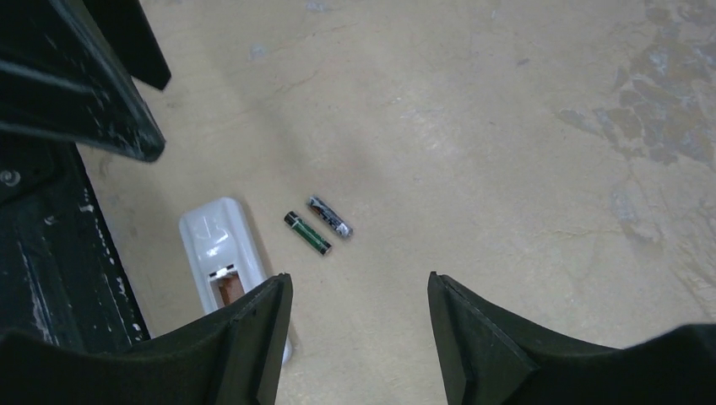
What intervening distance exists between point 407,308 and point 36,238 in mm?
306

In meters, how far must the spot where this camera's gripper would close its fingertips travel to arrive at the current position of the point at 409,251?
0.13

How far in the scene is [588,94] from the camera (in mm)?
295

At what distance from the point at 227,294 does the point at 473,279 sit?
18.0cm

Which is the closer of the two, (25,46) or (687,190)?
(25,46)

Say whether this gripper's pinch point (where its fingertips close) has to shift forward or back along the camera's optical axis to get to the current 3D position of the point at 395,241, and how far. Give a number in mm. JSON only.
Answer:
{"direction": "forward", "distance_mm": 130}

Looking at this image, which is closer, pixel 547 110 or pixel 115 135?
pixel 115 135

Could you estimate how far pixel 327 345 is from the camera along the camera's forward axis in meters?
0.27

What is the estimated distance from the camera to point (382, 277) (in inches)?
10.75

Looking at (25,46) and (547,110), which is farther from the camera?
(547,110)

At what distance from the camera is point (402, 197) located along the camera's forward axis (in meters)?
0.29

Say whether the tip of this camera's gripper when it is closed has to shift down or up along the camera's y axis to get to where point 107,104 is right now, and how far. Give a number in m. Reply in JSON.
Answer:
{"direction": "up", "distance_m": 0.065}

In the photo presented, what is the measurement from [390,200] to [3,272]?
314mm

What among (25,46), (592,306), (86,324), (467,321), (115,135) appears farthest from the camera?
(86,324)

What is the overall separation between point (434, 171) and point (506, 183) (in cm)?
5.6

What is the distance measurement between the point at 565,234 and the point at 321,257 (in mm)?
183

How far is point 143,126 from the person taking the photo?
14.6 cm

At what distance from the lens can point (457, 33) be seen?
0.32 meters

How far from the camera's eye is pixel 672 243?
263mm

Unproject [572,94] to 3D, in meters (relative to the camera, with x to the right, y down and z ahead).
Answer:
(0.169, -0.092, 0.296)

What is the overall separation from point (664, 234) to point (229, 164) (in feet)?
1.11

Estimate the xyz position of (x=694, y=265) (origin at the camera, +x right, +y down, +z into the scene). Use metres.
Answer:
(0.235, 0.041, 0.258)

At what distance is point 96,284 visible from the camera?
0.940 ft

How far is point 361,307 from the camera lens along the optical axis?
26.9 centimetres

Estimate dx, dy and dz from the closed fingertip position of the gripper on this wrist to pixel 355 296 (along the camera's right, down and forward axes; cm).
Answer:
(-0.5, 4.0, 12.3)

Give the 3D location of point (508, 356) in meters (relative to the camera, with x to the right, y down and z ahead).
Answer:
(0.026, 0.027, 0.065)

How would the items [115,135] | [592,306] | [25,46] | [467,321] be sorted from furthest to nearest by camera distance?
[592,306]
[115,135]
[25,46]
[467,321]
